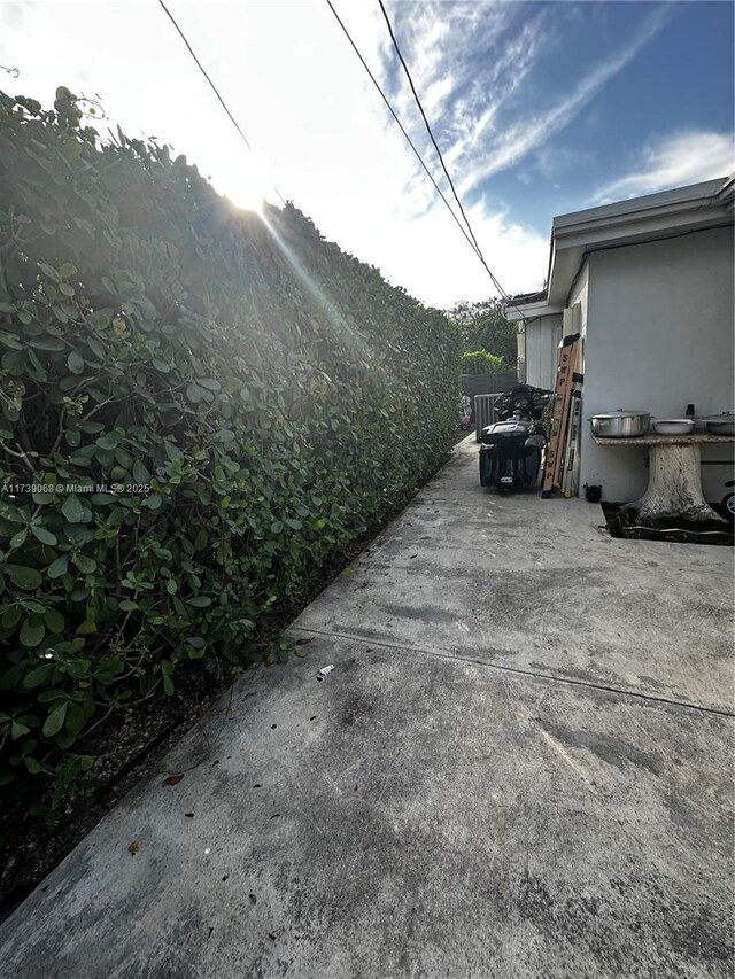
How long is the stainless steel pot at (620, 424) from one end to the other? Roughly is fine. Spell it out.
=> forty-five centimetres
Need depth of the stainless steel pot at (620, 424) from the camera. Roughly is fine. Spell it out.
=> three hundred forty-eight centimetres
